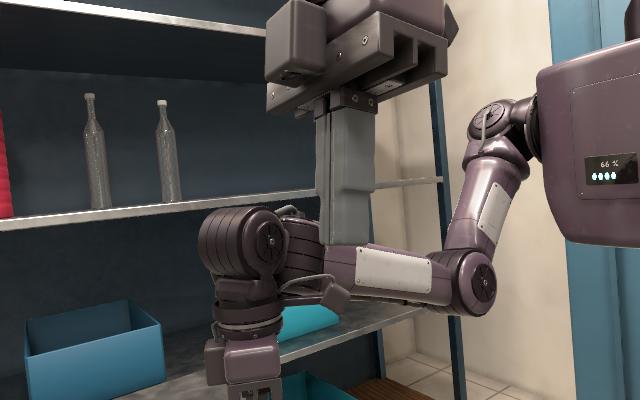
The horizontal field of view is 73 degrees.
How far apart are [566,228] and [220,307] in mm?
518

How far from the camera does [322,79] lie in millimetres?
229

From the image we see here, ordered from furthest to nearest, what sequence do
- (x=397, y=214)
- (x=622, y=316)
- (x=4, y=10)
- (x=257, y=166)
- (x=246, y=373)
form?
(x=397, y=214)
(x=257, y=166)
(x=622, y=316)
(x=4, y=10)
(x=246, y=373)

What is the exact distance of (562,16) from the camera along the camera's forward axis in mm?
1260

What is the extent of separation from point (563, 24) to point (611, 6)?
0.133 m

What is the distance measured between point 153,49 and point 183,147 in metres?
0.528

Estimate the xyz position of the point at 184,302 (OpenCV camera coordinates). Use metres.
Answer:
(-0.603, 0.457, 1.930)

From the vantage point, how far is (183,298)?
192.8 centimetres

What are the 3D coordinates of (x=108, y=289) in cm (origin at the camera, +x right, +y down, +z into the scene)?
(-85.8, 36.3, 175.8)

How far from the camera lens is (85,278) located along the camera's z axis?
1.712 meters

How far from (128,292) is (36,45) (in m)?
0.978

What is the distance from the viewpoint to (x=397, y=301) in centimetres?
57.5

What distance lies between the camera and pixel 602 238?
598mm

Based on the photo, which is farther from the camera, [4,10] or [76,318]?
[76,318]

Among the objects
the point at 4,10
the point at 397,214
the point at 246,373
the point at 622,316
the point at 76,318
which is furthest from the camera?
the point at 397,214

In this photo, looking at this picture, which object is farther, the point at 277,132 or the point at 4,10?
the point at 277,132

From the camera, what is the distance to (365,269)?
50.3cm

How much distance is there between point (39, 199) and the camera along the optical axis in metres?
1.632

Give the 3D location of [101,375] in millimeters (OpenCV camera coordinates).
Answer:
(-623, 501, 1236)

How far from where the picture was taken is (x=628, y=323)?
1197 mm

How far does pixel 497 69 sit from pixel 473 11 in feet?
1.206

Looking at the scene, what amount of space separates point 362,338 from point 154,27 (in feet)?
6.337
